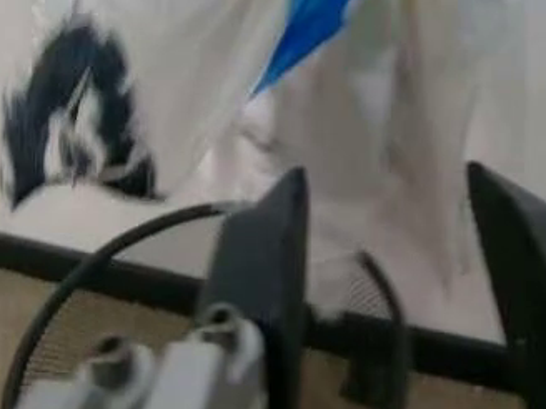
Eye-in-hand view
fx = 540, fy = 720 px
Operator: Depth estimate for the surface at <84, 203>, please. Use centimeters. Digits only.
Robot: 74.3
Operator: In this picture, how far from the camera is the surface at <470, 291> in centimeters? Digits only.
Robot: 54.2
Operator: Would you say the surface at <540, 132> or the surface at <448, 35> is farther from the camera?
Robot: surface at <540, 132>
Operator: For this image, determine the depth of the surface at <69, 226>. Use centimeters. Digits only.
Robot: 77.1
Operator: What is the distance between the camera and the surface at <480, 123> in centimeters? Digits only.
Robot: 48.0
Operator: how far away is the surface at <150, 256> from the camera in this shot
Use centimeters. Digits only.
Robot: 72.6
